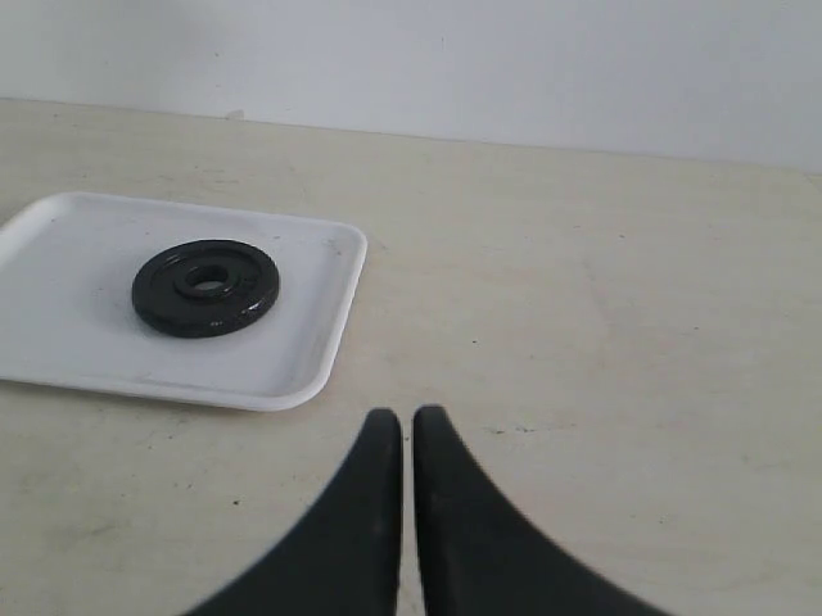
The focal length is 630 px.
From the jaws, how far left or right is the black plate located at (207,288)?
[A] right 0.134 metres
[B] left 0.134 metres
B

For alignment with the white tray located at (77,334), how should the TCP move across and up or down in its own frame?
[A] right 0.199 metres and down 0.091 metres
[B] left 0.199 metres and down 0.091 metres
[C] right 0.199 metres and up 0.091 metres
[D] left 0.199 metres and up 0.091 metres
B

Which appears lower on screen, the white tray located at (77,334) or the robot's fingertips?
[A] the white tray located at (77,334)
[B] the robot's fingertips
B

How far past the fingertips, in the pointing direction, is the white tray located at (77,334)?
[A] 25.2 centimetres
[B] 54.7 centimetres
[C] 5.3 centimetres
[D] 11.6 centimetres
A

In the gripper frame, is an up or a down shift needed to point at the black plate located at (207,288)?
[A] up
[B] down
B

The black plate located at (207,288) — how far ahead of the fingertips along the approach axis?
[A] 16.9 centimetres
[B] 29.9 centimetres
B

